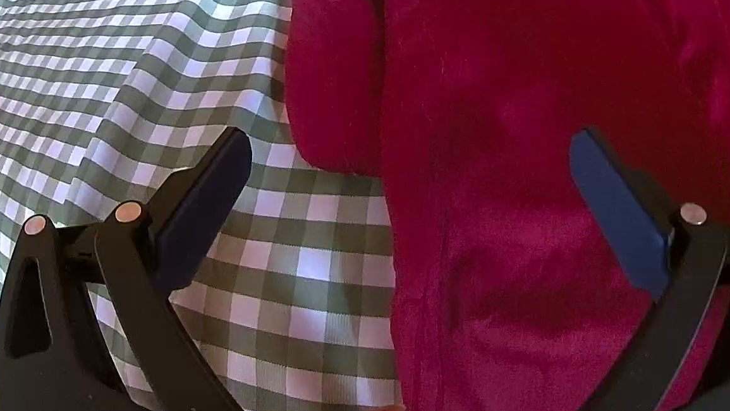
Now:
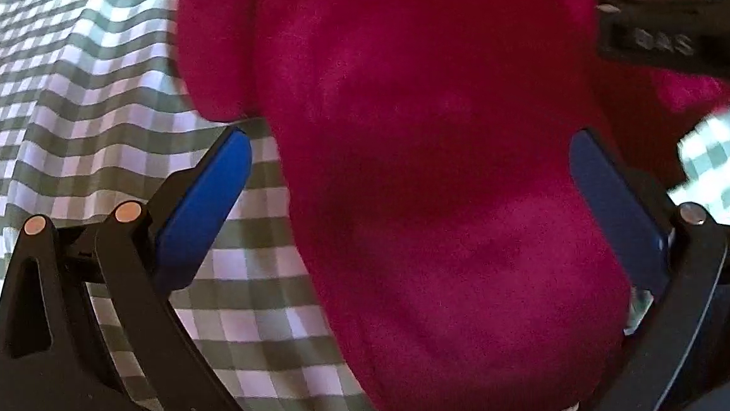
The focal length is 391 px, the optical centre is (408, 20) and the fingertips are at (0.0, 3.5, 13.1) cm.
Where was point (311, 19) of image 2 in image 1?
[440, 67]
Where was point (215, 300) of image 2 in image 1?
[284, 354]
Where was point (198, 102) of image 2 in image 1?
[299, 138]
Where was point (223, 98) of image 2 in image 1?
[329, 143]
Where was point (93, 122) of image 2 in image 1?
[176, 131]
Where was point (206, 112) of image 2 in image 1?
[308, 153]
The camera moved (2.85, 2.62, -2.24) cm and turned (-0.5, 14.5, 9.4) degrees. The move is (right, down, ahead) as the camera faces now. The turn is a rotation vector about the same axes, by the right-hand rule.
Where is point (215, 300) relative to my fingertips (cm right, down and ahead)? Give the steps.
In image 1: (284, 354)
Lens distortion: too large to triangulate
Estimated depth ≈ 12.2 cm
Right of the camera ≈ -8.4 cm
Down from the camera ≈ 12.2 cm
From the fingertips = (right, down, depth) − fingertips = (-8.4, 12.2, 12.2) − (0.0, 3.5, 13.1) = (-8.4, 8.7, -0.9) cm
Between the fingers? no
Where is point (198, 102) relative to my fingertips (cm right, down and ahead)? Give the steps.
In image 1: (299, 138)
Lens distortion: large, but it mostly cancels out here
Without the rotation = (299, 138) rotated by (0.5, -14.5, -9.4) degrees = (207, 173)
Disparity in y = 173 − 102 = 71 px
Pixels from centre = 173 − 20 = 153 px
Depth = (focal length × move down − pixels from centre × move ahead) ÷ disparity = (391 × 2.62 − 153 × (-2.24)) ÷ 71 = (1024.42 − (-342.72)) ÷ 71 = 1367.14 ÷ 71 = 19.3 cm
Right of the camera ≈ -11.9 cm
Down from the camera ≈ 4.6 cm
From the fingertips = (right, down, depth) − fingertips = (-11.9, 4.6, 19.3) − (0.0, 3.5, 13.1) = (-11.9, 1.1, 6.2) cm
Between the fingers? no
